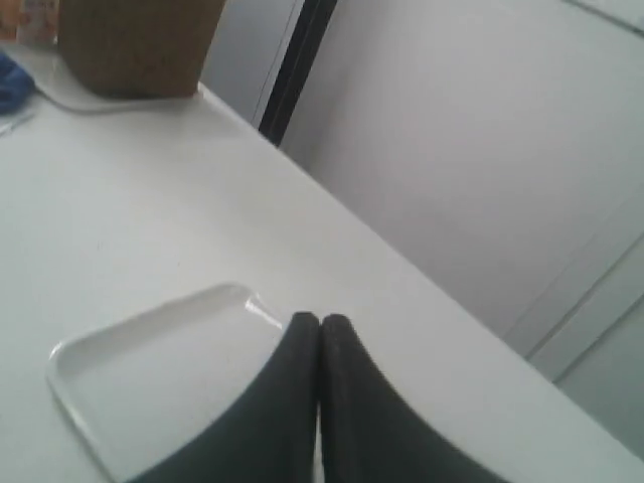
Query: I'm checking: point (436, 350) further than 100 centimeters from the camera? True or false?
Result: False.
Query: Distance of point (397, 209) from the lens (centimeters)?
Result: Maybe 118.7 centimeters.
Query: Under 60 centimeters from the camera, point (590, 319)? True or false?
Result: False.
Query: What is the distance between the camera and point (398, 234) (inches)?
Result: Depth: 47.2 inches.
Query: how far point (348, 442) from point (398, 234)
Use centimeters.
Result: About 114.6 centimeters.
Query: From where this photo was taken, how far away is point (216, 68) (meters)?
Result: Approximately 1.347 meters.
